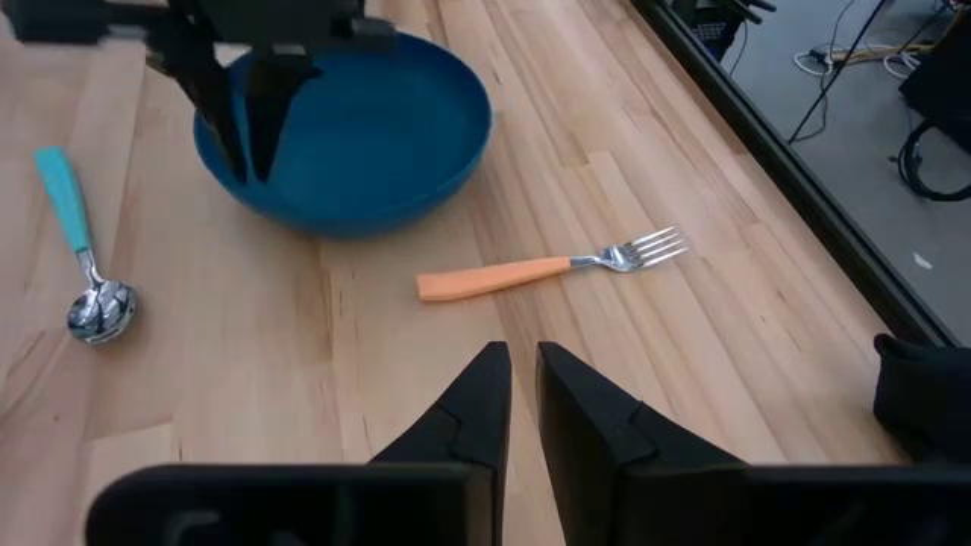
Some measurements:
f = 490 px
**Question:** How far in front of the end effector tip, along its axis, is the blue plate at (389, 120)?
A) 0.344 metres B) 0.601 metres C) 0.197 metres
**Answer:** A) 0.344 metres

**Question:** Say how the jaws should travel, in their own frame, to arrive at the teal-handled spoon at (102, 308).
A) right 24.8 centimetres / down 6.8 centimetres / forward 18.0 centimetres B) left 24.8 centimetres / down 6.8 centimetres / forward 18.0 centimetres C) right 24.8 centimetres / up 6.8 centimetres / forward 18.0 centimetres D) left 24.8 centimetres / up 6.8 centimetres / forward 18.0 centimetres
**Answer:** B) left 24.8 centimetres / down 6.8 centimetres / forward 18.0 centimetres

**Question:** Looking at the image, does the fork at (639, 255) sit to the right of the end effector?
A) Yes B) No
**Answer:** A) Yes

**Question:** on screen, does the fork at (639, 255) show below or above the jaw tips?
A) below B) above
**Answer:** B) above

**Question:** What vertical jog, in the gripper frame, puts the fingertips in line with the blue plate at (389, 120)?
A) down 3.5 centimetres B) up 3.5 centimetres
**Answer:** B) up 3.5 centimetres

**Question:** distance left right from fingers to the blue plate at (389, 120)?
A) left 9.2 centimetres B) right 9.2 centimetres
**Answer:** A) left 9.2 centimetres

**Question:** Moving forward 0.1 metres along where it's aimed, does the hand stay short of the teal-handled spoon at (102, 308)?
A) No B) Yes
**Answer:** B) Yes

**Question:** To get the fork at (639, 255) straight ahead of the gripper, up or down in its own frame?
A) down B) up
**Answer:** A) down

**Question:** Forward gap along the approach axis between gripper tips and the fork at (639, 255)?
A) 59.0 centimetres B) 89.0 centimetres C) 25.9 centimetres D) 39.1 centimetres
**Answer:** C) 25.9 centimetres

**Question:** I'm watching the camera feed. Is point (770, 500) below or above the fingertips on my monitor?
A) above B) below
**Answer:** B) below

